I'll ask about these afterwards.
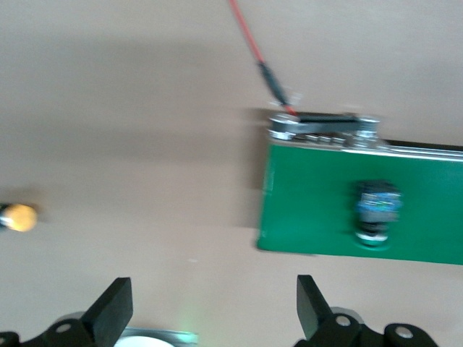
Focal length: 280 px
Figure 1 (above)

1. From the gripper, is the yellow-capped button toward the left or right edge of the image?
Left.
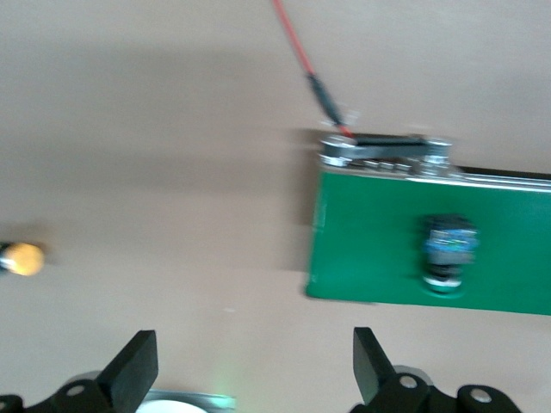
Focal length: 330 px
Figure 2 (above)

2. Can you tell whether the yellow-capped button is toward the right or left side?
Left.
